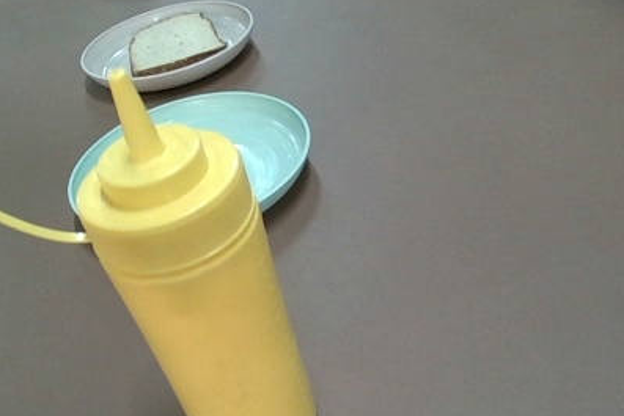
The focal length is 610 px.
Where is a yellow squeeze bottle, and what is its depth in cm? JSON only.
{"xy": [167, 203], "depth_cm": 19.7}
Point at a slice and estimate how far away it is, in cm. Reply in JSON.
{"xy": [178, 41], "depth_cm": 68.9}
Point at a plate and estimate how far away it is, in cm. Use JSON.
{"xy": [267, 129], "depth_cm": 52.5}
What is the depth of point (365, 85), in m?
0.572
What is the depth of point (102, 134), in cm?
59.6
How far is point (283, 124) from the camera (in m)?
0.519
